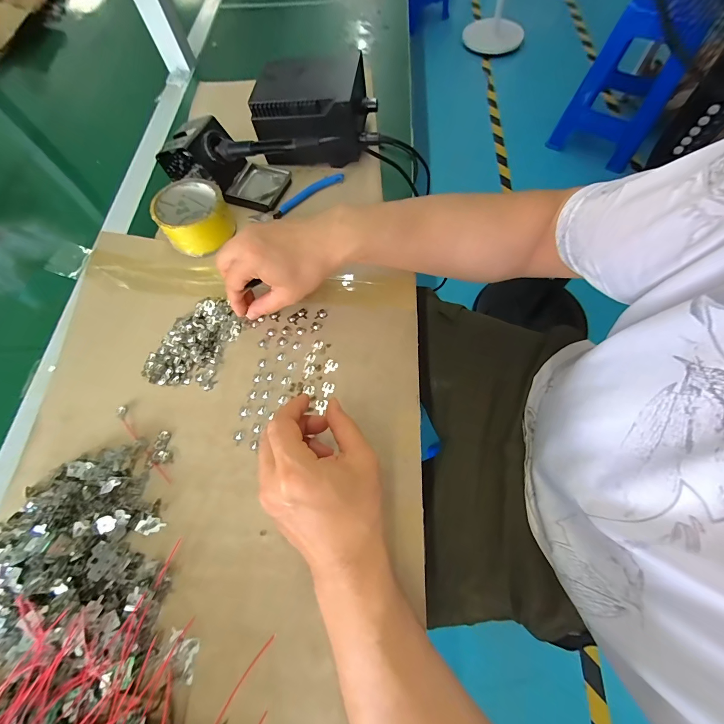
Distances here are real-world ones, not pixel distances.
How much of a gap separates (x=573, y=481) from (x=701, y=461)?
10.8 cm

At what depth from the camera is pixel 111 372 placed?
0.365 meters

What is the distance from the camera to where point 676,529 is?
231 millimetres

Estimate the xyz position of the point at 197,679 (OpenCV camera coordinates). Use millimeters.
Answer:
(-134, 258, 260)

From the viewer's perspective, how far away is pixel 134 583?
27.6 centimetres

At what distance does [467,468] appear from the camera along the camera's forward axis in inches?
16.99

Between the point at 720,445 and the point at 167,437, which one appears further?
the point at 167,437

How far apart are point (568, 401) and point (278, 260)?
0.314 meters

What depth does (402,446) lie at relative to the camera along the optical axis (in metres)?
0.317

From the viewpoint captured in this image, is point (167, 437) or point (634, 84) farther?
point (634, 84)

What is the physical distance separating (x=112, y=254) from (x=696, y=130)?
0.910 m

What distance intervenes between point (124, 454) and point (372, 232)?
0.330 meters

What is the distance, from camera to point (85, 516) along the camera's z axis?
292mm

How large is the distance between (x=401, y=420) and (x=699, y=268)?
0.251 meters

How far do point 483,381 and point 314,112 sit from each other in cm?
43.2

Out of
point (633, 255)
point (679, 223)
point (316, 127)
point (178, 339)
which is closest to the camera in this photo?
point (679, 223)

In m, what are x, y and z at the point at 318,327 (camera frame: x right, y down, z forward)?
(-0.050, -0.040, 0.373)

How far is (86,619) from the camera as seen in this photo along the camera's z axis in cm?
25.5

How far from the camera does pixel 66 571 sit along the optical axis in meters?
0.270

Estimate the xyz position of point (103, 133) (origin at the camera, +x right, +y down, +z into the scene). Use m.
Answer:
(-0.692, -0.611, 0.858)

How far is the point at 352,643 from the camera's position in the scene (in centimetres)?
20.5

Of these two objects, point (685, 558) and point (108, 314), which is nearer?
point (685, 558)

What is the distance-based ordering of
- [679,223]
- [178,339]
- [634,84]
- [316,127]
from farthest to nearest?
[634,84], [316,127], [178,339], [679,223]
